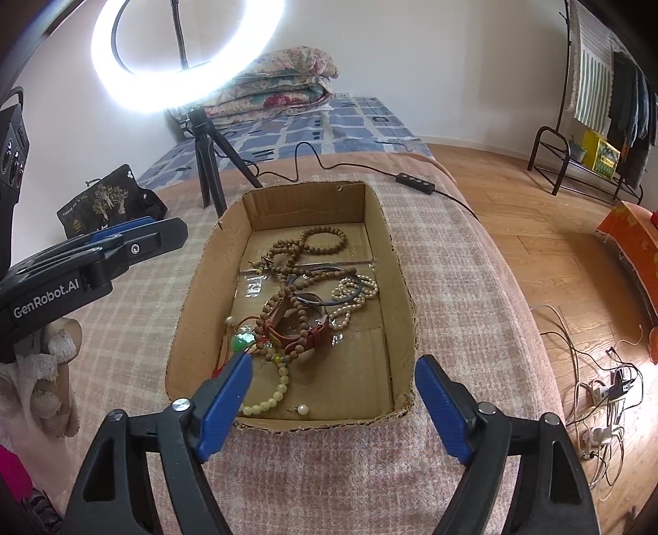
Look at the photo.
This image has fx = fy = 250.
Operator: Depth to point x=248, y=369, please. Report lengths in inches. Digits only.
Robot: 3.9
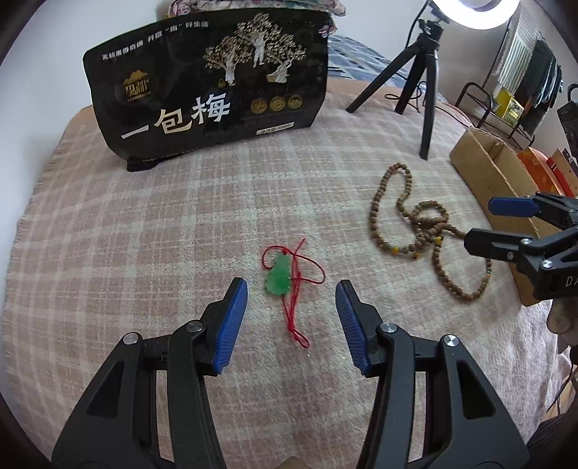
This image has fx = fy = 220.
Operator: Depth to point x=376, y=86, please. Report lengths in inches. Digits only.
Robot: 10.3
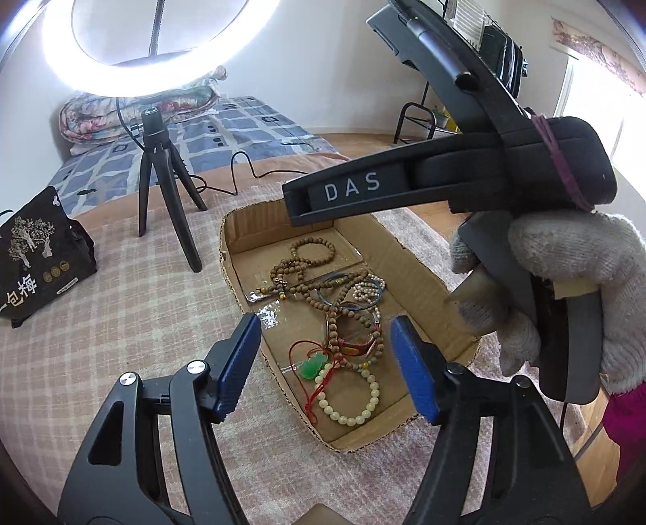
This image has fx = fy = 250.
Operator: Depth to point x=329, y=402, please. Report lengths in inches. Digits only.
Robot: 7.5
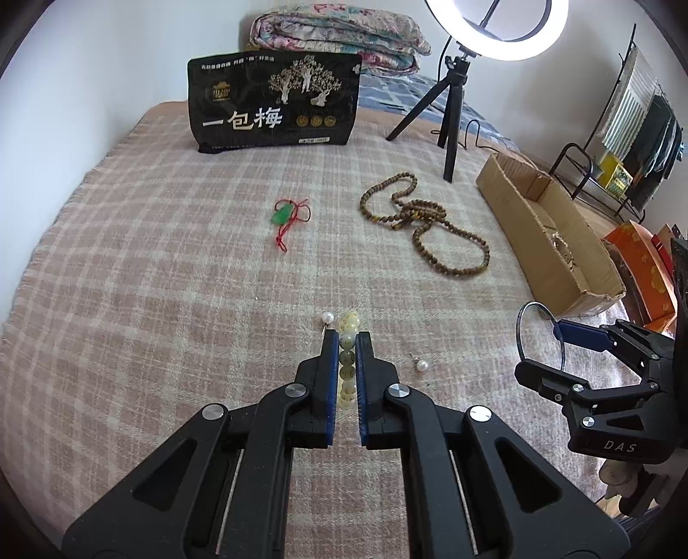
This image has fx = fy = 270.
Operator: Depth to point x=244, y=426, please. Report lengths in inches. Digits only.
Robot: 2.4
